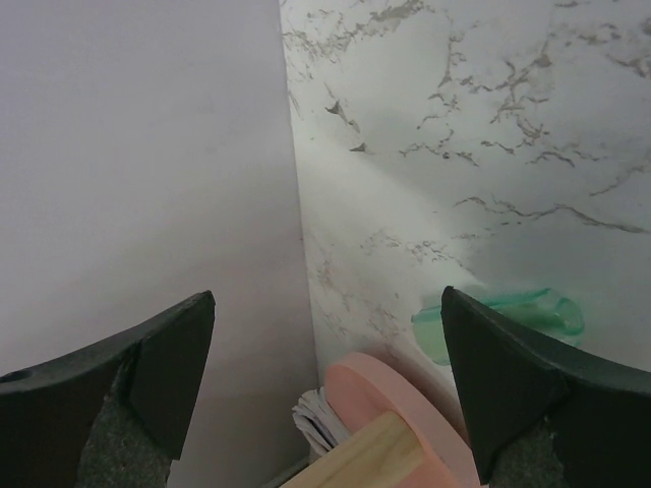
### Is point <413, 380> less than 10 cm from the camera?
no

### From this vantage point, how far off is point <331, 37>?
roughly 17.6 cm

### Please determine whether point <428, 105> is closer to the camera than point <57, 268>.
yes

